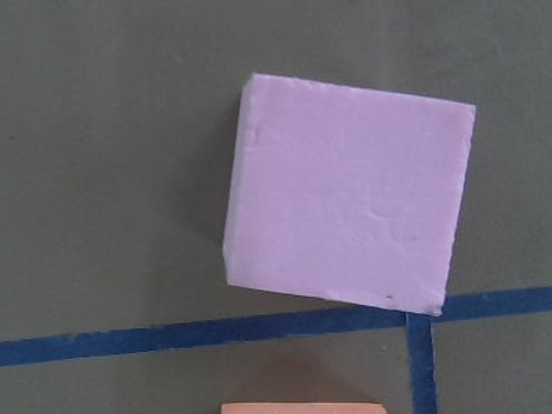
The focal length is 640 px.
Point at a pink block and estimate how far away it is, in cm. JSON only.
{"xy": [348, 174], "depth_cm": 17.6}
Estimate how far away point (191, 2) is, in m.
0.228
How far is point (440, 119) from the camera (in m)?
0.175
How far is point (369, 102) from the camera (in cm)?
17.4
